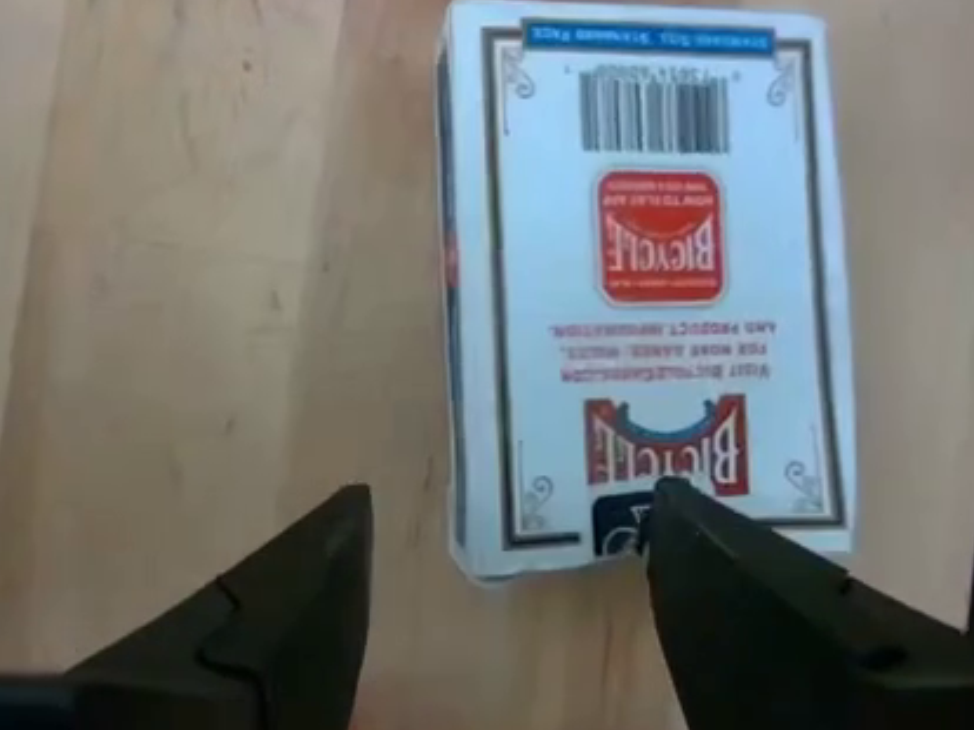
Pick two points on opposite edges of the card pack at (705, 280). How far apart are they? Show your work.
Actual size ≈ 6.8 cm
Edge pixels: (446, 289), (846, 276)
Size in pixels = sqrt((846 - 446)^2 + (289 - 276)^2) = 400 px
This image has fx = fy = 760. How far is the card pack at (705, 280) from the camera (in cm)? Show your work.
Distance = focal length * actual size / size in pixels = 760 * 6.8 / 400 = 12.9 cm
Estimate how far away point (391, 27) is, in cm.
13.5
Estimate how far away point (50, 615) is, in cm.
12.5
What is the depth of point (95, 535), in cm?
12.6
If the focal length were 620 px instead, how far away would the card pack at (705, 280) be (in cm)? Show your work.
Distance = focal length * actual size / size in pixels = 620 * 6.8 / 400 = 10.5 cm
